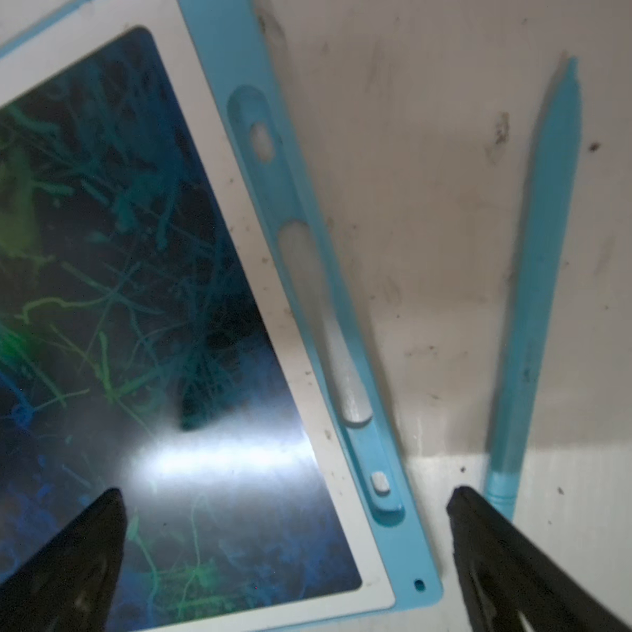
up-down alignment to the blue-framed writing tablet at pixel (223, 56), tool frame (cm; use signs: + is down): -10
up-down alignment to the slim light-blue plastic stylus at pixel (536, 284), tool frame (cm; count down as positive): -5
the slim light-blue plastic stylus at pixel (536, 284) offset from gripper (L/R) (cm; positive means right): 7
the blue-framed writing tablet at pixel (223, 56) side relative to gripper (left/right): left
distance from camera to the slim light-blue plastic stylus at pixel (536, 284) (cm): 9
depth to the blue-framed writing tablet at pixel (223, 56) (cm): 9
